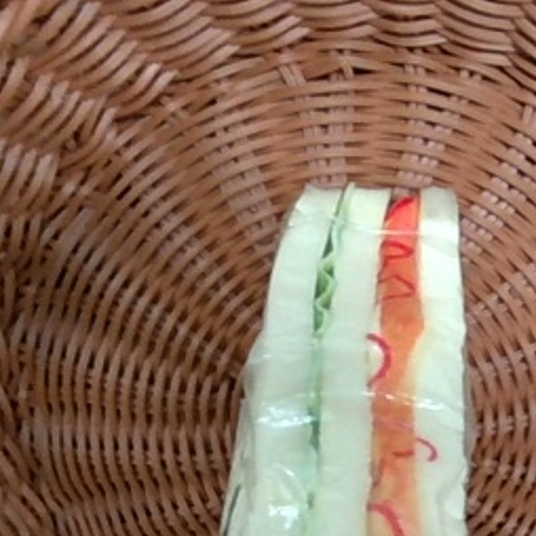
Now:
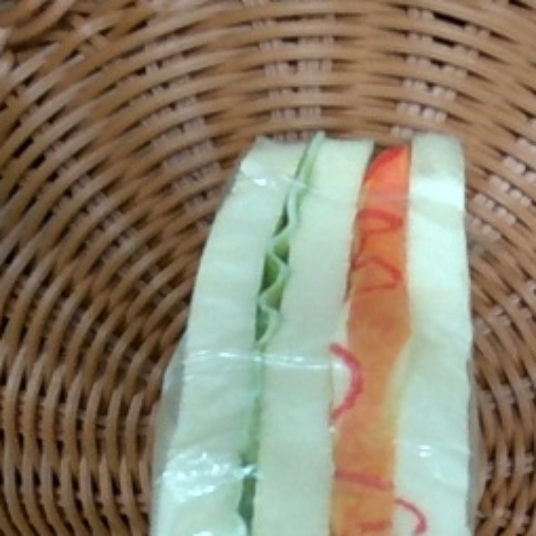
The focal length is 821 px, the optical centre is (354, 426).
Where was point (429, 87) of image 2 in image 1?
[425, 141]
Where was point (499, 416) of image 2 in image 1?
[485, 387]
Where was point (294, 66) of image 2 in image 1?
[325, 128]
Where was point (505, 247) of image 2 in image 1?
[485, 258]
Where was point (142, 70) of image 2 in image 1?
[213, 134]
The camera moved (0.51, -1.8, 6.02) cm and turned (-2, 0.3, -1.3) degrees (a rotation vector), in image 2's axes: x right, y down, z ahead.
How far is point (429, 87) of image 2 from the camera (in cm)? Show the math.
In image 1: (425, 141)
Lens distortion: small
Corrected for the turn = (425, 141) rotated by (2, -0.3, 1.3) degrees = (428, 110)
Parallax in y = 110 − 87 = 23 px
Pixels from centre = 110 − 426 = -316 px
Depth = (focal length × move down − pixels from centre × move ahead) ÷ parallax = (821 × (-1.8) − (-316) × 6.02) ÷ 23 = (-1477.8 − (-1902.32)) ÷ 23 = 424.52 ÷ 23 = 18.5 cm
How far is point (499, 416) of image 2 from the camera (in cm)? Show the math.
In image 1: (485, 387)
Lens distortion: small
Corrected for the turn = (485, 387) rotated by (2, -0.3, 1.3) degrees = (482, 361)
Parallax in y = 361 − 416 = -55 px
Pixels from centre = 361 − 426 = -65 px
Depth = (focal length × move down − pixels from centre × move ahead) ÷ parallax = (821 × (-1.8) − (-65) × 6.02) ÷ (-55) = (-1477.8 − (-391.3)) ÷ (-55) = -1086.5 ÷ (-55) = 19.8 cm
